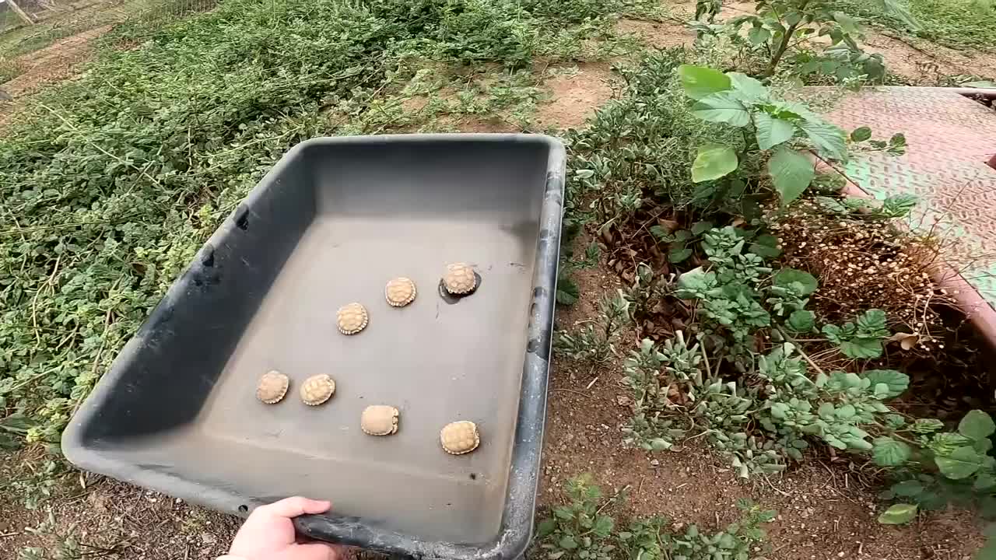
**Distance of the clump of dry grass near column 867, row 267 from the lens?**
104.5 centimeters

